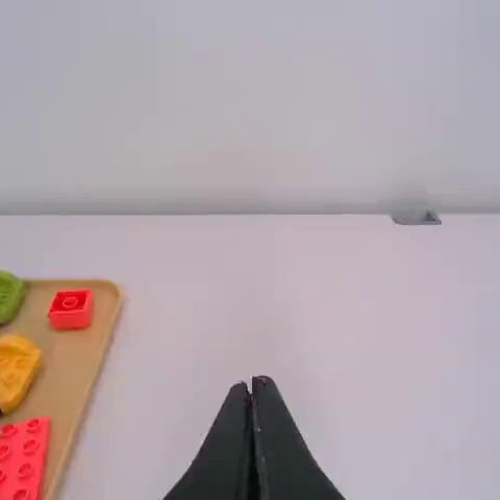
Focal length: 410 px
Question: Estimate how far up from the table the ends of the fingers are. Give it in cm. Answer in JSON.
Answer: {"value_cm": 18.5}

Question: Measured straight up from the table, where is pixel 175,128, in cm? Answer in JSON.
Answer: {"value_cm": 10.8}

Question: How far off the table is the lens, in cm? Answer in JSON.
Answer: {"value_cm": 26.6}

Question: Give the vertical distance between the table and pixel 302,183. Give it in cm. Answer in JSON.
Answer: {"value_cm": 3.1}

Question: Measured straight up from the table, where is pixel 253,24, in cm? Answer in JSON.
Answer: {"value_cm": 22.9}

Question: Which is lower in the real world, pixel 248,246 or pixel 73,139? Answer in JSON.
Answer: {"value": "pixel 248,246"}

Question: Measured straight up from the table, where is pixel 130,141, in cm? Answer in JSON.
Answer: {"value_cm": 9.1}

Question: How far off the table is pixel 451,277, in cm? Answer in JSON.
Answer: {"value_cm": 0.0}

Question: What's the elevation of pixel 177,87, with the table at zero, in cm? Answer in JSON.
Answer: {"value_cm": 15.9}

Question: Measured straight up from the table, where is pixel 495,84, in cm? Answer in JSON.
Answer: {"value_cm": 16.6}

